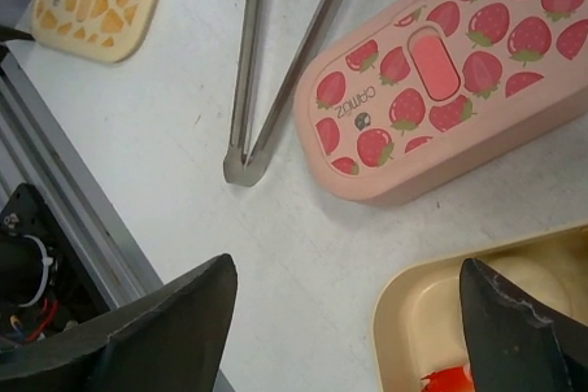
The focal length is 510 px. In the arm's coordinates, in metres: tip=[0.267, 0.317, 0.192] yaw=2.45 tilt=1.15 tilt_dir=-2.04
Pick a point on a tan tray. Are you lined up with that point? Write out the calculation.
Tan tray: at (567, 268)
Going straight down, the gripper lands at: (485, 297)
Error right in the image ≈ 0.048 m
Error up in the image ≈ 0.014 m
Image right, in the arm's axes = (cos(yaw), sin(yaw)) = (cos(2.45), sin(2.45)) = (-0.770, 0.638)
Image up, in the arm's axes = (-sin(yaw), cos(yaw)) = (-0.638, -0.770)
Move = error right × image right + error up × image up = 0.048 × (-0.770, 0.638) + 0.014 × (-0.638, -0.770) = (-0.046, 0.020) m
Target = tip + move = (0.267, 0.317) + (-0.046, 0.020) = (0.221, 0.337) m
Length of the move = √((-0.046)² + 0.020²) = 0.050 m
Lined up (within 0.02 m)? 0.050 ≥ 0.02, so no
